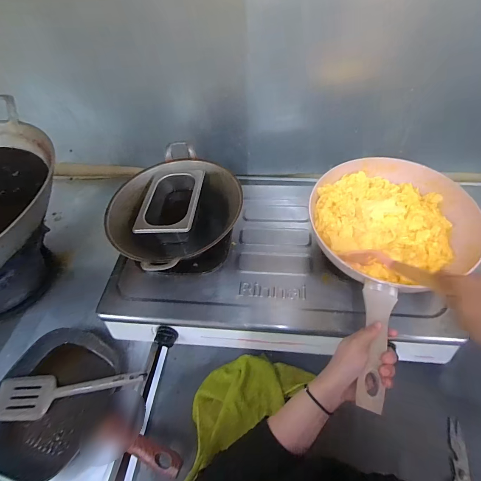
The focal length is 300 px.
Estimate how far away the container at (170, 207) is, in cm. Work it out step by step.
Endpoints: (189, 170), (165, 243)
Real span ≈ 16.3 cm
Span in pixels = sqrt((189 - 165)^2 + (243 - 170)^2) = 77 px
Depth = focal length * real span / span in pixels = 300 * 16.3 / 77 = 63.5 cm
